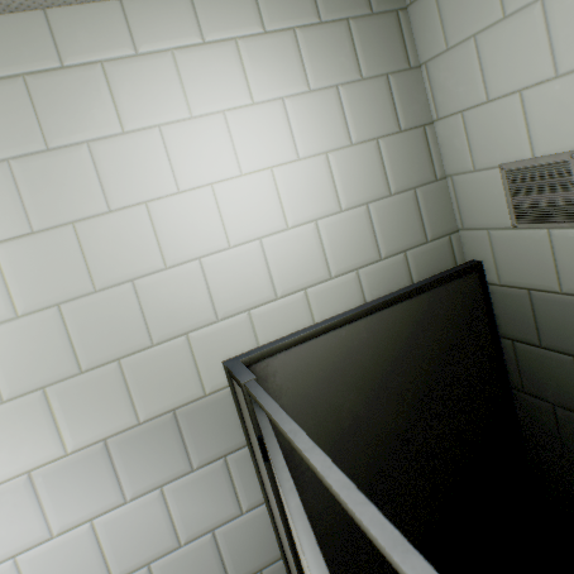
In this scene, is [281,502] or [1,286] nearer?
[1,286]

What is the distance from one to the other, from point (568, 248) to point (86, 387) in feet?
5.72

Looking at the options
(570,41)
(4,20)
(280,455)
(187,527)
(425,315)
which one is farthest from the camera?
(425,315)

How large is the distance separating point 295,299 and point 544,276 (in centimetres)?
94

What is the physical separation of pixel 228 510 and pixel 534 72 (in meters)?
1.90

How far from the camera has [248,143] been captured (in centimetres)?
148

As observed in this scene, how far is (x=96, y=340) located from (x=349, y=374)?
0.95m

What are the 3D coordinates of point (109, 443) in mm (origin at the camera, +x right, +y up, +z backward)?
(-628, -541, -1419)

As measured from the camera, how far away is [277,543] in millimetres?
1666

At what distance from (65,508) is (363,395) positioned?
1.15m

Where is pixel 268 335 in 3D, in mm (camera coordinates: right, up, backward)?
(-81, -183, -1614)

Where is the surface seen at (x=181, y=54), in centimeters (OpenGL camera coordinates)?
(-38, 84, -134)

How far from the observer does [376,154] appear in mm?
1711

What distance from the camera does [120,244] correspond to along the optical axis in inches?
53.0

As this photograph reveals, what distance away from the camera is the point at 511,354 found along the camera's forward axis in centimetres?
195

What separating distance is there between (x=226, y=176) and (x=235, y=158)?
0.25 ft

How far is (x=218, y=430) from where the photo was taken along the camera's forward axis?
1577mm

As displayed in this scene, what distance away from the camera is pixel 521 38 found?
4.49ft

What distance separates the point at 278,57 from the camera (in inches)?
58.6

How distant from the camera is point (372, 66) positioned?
1.65 meters

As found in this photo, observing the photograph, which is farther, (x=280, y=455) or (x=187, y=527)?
(x=187, y=527)

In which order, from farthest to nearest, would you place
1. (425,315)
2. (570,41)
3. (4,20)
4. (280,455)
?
(425,315)
(570,41)
(4,20)
(280,455)

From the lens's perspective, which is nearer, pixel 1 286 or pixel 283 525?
pixel 1 286
